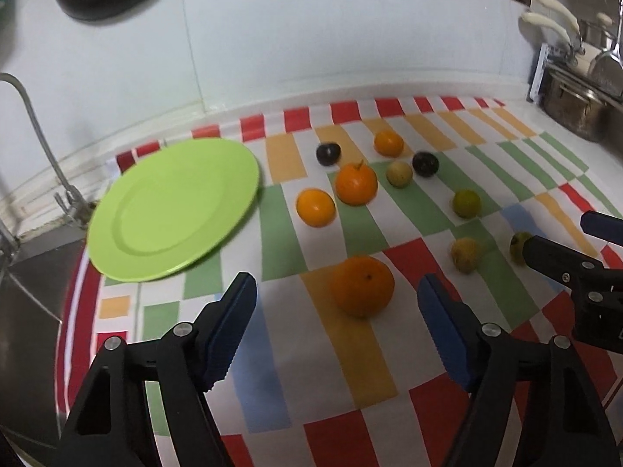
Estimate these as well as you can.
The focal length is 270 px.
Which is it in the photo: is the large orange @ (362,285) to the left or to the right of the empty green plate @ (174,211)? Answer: right
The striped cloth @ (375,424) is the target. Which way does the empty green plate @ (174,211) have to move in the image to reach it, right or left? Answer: right
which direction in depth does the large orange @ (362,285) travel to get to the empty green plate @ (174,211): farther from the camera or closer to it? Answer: farther
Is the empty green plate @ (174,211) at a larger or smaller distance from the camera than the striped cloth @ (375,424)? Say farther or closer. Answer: farther
